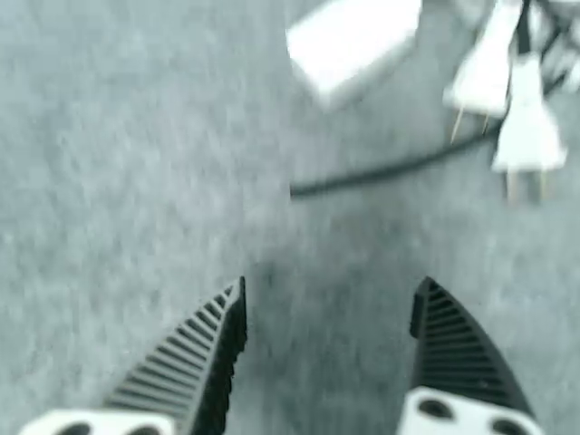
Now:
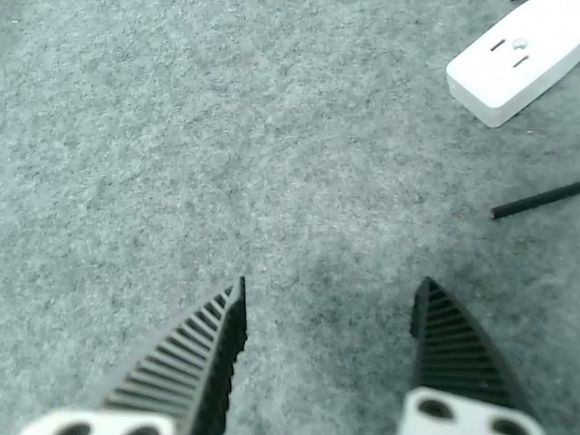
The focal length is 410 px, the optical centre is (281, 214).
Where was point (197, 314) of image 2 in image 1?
on the gripper
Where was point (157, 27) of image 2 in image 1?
out of view
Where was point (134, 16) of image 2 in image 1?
out of view
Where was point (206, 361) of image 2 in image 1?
on the gripper
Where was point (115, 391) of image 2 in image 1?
on the gripper
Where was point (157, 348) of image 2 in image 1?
on the gripper
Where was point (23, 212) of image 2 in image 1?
out of view
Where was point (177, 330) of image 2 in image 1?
on the gripper
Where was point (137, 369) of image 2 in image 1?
on the gripper
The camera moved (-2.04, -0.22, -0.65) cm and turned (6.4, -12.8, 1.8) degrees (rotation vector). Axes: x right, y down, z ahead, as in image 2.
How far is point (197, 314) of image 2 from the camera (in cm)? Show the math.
In image 1: it moves with the camera, so can't triangulate
Estimated depth ≈ 10.6 cm
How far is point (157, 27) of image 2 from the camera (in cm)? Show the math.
In image 1: out of view, so can't triangulate
Estimated depth ≈ 21.0 cm
